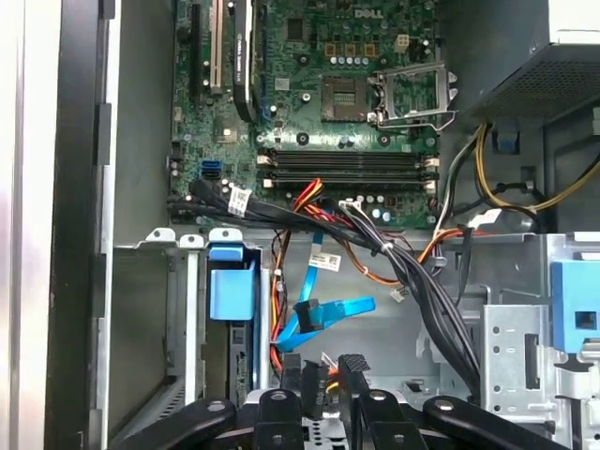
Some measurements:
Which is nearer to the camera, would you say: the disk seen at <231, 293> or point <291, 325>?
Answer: The disk seen at <231, 293> is closer.
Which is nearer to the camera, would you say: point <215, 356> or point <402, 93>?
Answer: Point <215, 356> is closer.
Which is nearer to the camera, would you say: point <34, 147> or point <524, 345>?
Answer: Point <524, 345> is closer.
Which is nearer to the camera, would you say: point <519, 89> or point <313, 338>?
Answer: Point <519, 89> is closer.
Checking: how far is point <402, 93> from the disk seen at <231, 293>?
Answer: Estimated: 0.255 meters.
